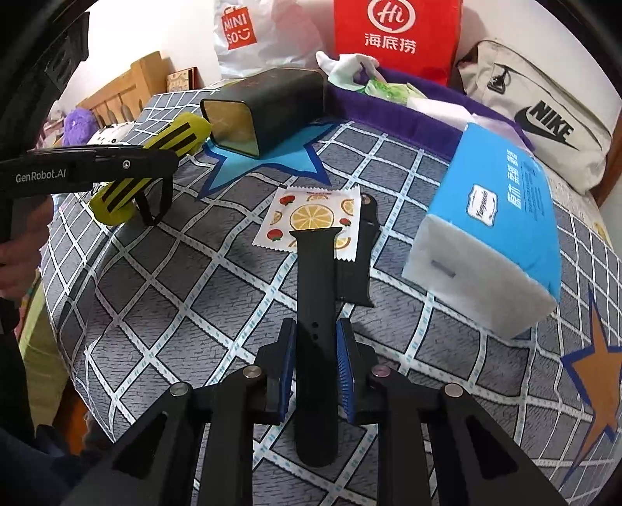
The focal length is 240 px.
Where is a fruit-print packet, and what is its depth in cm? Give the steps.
Position in the image: (294, 208)
Edges: (267, 212), (358, 223)
Apparent size = sqrt((358 - 267)^2 + (223 - 212)^2) = 92 px
Actual size ≈ 6.4 cm
Distance from the camera = focal length * actual size / apparent size = 240 * 6.4 / 92 = 16.7 cm
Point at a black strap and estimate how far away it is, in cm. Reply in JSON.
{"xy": [167, 183], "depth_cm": 14.8}
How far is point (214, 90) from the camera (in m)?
0.299
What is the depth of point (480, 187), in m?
0.100
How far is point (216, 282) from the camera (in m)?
0.139
